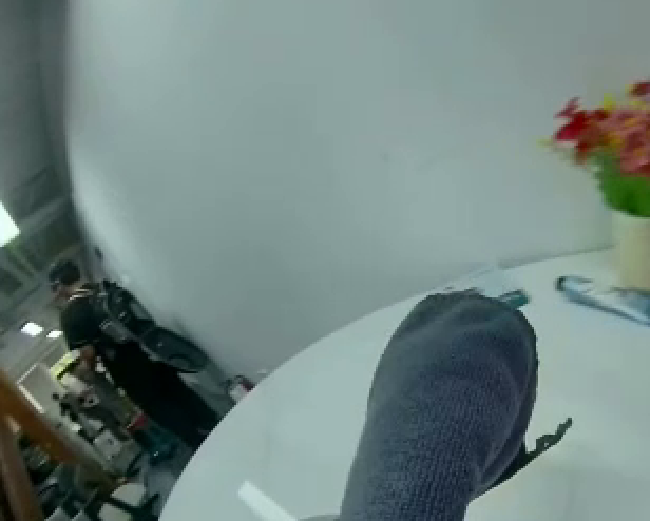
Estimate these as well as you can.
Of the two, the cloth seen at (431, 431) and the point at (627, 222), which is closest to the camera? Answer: cloth seen at (431, 431)
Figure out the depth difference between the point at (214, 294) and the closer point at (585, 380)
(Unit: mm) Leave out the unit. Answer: 1184
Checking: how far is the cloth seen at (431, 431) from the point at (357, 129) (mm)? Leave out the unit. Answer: 508
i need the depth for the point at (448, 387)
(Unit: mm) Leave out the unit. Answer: 83
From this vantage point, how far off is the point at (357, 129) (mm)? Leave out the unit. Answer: 513
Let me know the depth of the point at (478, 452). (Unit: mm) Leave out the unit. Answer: 69
